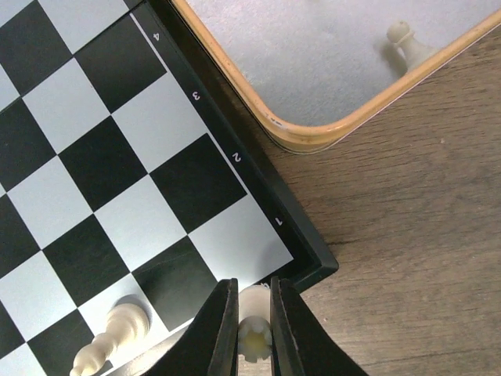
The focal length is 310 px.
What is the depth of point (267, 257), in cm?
12.8
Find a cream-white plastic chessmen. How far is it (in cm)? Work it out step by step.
Location: (127, 323)
Endpoints: (74, 362), (144, 311)
Apparent span = √((144 − 74)² + (362 − 311)²) = 87 px
True span ≈ 3.3 cm
Distance from the camera = focal length × true span / apparent span = 310 × 3.3 / 87 = 11.8 cm
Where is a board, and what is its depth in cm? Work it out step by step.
Location: (136, 199)
Endpoints: (168, 32), (168, 341)
Apparent span = 341 − 32 = 309 px
True span ≈ 13.5 cm
Distance from the camera = focal length × true span / apparent span = 310 × 13.5 / 309 = 13.5 cm
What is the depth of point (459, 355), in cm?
13.5
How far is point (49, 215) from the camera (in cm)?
13.9
